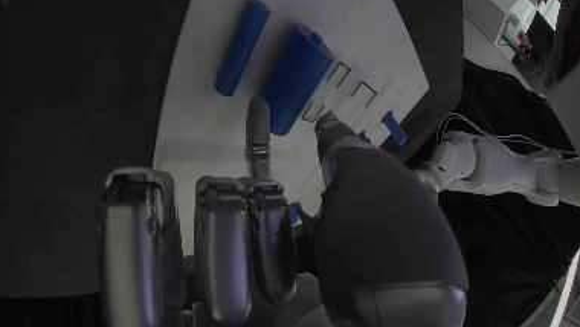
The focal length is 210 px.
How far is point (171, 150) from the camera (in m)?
0.15
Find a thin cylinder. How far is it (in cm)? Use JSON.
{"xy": [240, 46], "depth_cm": 10.7}
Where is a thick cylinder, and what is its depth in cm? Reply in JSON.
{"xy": [299, 77], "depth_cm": 12.2}
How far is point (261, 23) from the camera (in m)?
0.10
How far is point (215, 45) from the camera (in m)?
0.11
